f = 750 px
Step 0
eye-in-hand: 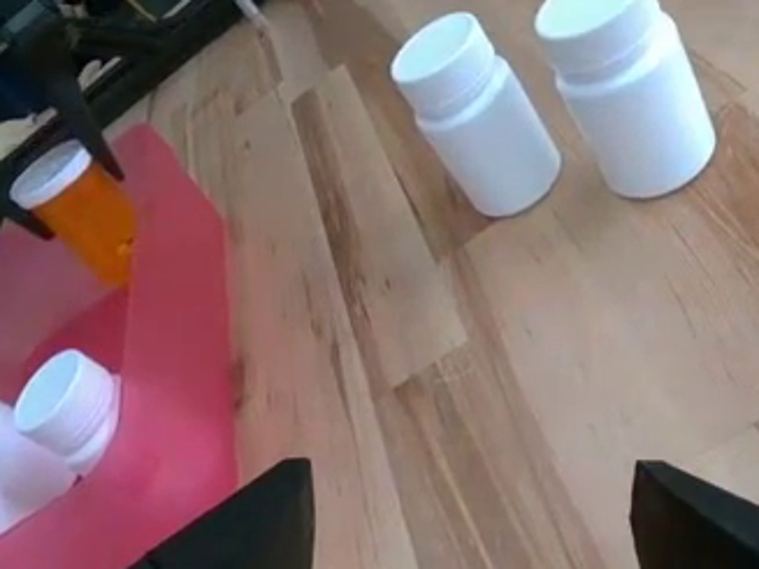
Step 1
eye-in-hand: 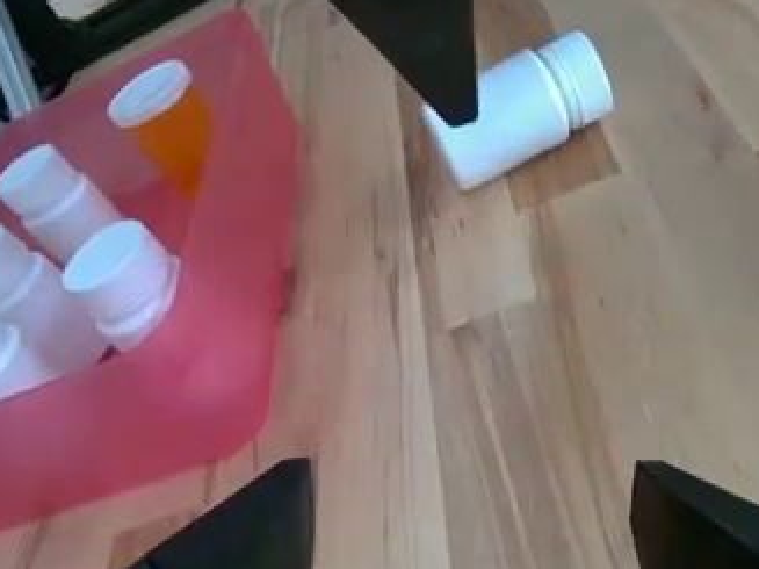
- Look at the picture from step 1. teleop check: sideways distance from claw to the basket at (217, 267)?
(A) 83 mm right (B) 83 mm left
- (B) 83 mm left
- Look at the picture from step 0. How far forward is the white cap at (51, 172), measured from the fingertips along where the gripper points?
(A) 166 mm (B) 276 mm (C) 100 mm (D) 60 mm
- (B) 276 mm
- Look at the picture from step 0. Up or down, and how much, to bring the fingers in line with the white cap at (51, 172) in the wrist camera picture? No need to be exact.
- 12 mm up.
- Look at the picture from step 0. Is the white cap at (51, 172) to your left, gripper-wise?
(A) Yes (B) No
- (A) Yes
